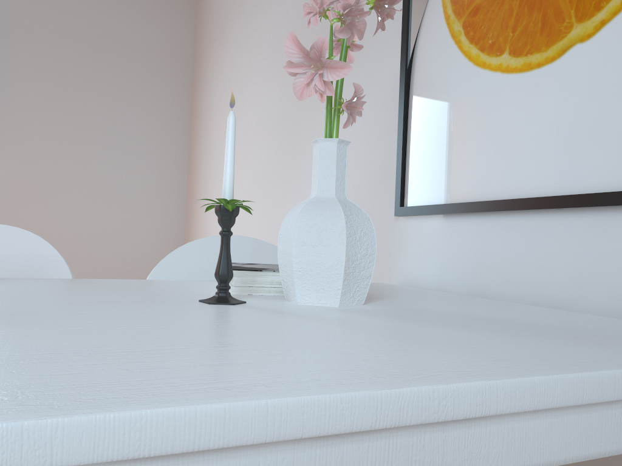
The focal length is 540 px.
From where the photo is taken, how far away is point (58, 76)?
3.07 meters

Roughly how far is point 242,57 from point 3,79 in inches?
56.4

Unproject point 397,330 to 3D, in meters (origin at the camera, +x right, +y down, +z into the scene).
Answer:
(0.11, 0.11, 0.56)

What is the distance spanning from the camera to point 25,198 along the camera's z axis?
2993 millimetres

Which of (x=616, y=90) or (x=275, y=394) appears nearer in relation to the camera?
(x=275, y=394)

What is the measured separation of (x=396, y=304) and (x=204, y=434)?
1.89 ft

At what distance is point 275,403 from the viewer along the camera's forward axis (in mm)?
294

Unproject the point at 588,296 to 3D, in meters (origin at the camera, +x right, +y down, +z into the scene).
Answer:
(0.45, 0.11, 0.83)

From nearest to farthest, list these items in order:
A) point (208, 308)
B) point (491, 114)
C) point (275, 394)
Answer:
point (275, 394) → point (208, 308) → point (491, 114)

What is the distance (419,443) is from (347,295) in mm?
410

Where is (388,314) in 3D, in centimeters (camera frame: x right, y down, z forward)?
(12, 11, 69)

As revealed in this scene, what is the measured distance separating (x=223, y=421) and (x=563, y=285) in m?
0.76

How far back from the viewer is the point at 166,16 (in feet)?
10.9

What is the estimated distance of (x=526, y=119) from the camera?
3.11ft

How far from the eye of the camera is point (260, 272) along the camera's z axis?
2.85 ft

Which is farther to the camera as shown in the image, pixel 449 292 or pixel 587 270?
pixel 449 292

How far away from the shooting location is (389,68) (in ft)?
4.50

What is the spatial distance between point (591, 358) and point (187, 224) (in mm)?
2993

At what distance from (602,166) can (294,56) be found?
1.61ft

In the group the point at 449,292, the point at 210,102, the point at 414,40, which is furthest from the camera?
the point at 210,102

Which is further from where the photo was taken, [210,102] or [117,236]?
[117,236]

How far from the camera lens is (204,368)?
36 cm

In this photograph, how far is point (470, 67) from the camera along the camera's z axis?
109 centimetres
